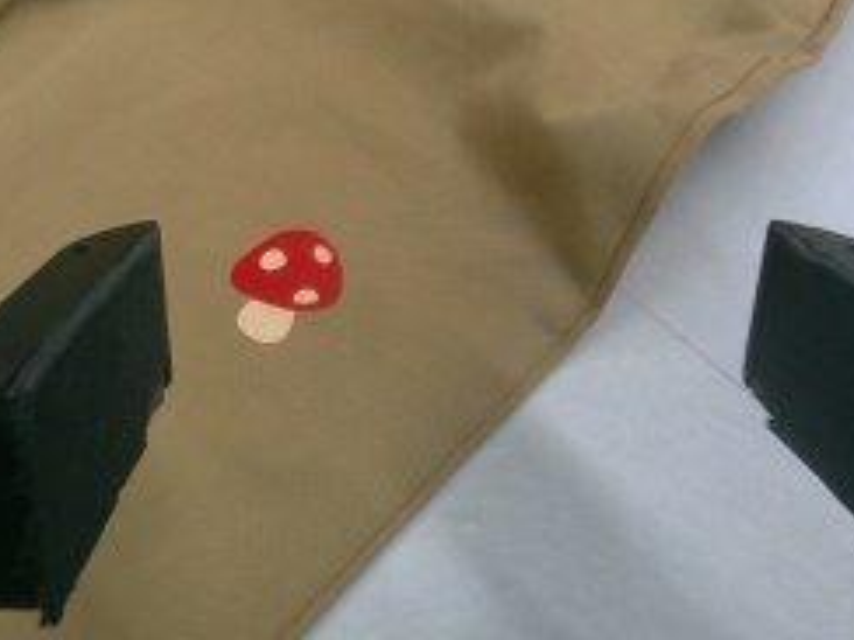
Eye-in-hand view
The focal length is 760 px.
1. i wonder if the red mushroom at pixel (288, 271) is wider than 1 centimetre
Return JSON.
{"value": true}
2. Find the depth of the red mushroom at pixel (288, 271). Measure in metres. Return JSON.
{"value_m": 0.164}
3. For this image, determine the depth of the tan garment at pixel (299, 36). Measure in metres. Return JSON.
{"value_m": 0.196}
